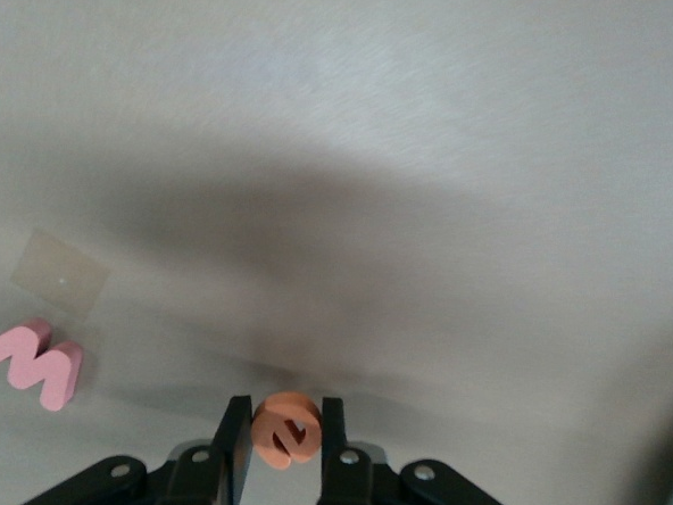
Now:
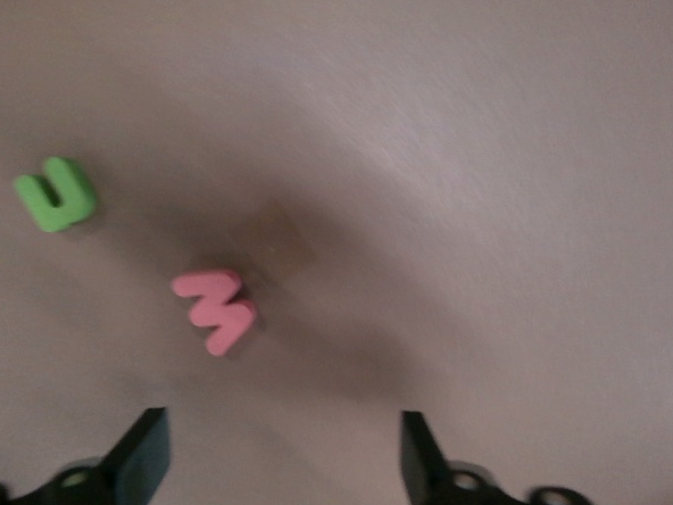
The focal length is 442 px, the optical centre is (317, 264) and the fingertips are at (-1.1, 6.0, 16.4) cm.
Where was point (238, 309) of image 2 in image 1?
[53, 357]
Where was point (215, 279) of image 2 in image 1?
[15, 335]
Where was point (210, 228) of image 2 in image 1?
out of view
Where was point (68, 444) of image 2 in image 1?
out of view
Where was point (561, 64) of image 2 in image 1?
out of view
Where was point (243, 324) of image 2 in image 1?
[67, 369]
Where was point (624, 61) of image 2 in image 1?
out of view
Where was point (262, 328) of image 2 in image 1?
[94, 363]
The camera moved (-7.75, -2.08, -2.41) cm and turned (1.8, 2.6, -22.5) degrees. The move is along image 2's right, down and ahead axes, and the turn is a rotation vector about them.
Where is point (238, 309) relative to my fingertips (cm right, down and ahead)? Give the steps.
Same point in image 1: (53, 357)
Lens distortion: small
Corrected for the turn = (53, 357) rotated by (-1.8, -2.6, 22.5) degrees = (5, 258)
Shift in x = 5 - 238 = -233 px
Pixels from centre = 5 - 317 = -312 px
Depth = (focal length * move right - pixels from centre * move ahead) / shift = (442 * (-7.75) - (-312) * (-2.41)) / (-233) = (-3425.5 - 751.92) / (-233) = -4177.42 / (-233) = 17.9 cm
Right of the camera = (x - centre x) * depth / focal length = (238 - 317) * 17.9 / 442 = -3.2 cm
Down from the camera = (y - centre y) * depth / focal length = (309 - 264) * 17.9 / 442 = 1.8 cm
Offset = (right, down, depth) - fingertips = (-3.2, 1.8, 17.9) - (-1.1, 6.0, 16.4) = (-2.1, -4.2, 1.5) cm
Between the fingers? no
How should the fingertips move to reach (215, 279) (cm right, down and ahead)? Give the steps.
Same point in image 1: (15, 335)
Lens distortion: small
Corrected for the turn = (15, 335) rotated by (-1.8, -2.6, 22.5) degrees = (-23, 222)
Shift in x = -23 - 215 = -238 px
Pixels from centre = -23 - 317 = -340 px
Depth = (focal length * move right - pixels from centre * move ahead) / shift = (442 * (-7.75) - (-340) * (-2.41)) / (-238) = (-3425.5 - 819.4) / (-238) = -4244.9 / (-238) = 17.8 cm
Right of the camera = (x - centre x) * depth / focal length = (215 - 317) * 17.8 / 442 = -4.1 cm
Down from the camera = (y - centre y) * depth / focal length = (279 - 264) * 17.8 / 442 = 0.6 cm
Offset = (right, down, depth) - fingertips = (-4.1, 0.6, 17.8) - (-1.1, 6.0, 16.4) = (-3.0, -5.4, 1.4) cm
Between the fingers? no
